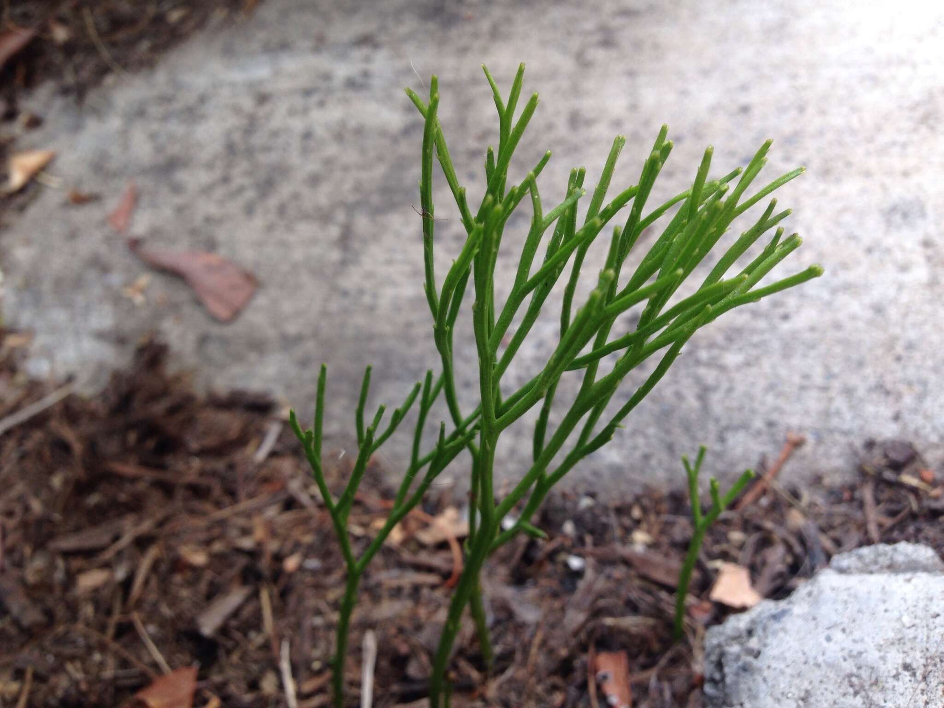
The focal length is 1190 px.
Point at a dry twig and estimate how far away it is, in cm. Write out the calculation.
Location: (770, 472)
Endpoints: (739, 510), (800, 435)
Apparent size = sqrt((800 - 739)**2 + (510 - 435)**2) = 97 px
Physical size ~ 2.9 cm
Distance = focal length * physical size / apparent size = 1190 * 2.9 / 97 = 35.6 cm
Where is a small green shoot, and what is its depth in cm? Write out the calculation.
Location: (700, 528)
Endpoints: (674, 638), (704, 447)
Apparent size = sqrt((704 - 674)**2 + (638 - 447)**2) = 193 px
Physical size ~ 4.9 cm
Distance = focal length * physical size / apparent size = 1190 * 4.9 / 193 = 30.2 cm
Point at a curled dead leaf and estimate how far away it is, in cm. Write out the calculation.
Location: (205, 278)
Endpoints: (129, 240), (249, 299)
Apparent size = sqrt((249 - 129)**2 + (299 - 240)**2) = 134 px
Physical size ~ 5.0 cm
Distance = focal length * physical size / apparent size = 1190 * 5.0 / 134 = 44.4 cm
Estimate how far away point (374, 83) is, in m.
0.48
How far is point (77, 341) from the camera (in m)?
0.43
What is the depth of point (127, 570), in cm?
36.6
